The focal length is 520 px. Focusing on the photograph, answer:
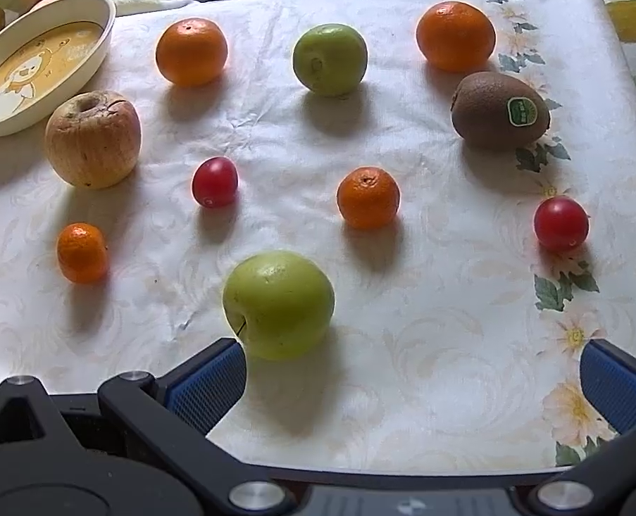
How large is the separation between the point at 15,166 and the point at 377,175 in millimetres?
310

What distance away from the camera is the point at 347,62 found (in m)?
0.334

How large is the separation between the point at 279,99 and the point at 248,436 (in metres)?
0.234

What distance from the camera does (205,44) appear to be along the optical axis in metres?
0.365

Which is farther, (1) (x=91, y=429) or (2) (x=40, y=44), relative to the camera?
(2) (x=40, y=44)

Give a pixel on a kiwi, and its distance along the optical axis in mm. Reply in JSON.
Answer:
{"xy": [499, 111], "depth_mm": 288}

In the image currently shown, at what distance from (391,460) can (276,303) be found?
0.295 feet

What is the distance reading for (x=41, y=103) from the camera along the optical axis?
14.84 inches

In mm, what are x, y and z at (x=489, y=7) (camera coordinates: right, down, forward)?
(142, -216, 397)

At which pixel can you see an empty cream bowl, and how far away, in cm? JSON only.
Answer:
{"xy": [34, 74], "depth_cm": 44.5}

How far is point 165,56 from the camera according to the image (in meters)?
0.368

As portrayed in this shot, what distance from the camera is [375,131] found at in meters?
0.339

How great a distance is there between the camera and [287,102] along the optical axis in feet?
1.201

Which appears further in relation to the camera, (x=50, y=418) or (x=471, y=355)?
(x=471, y=355)

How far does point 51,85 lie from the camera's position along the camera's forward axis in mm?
427

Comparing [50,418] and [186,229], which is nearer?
[50,418]

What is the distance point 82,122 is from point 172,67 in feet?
0.312

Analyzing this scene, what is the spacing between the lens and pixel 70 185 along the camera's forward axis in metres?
0.362

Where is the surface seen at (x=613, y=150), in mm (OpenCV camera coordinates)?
(186, -67, 291)
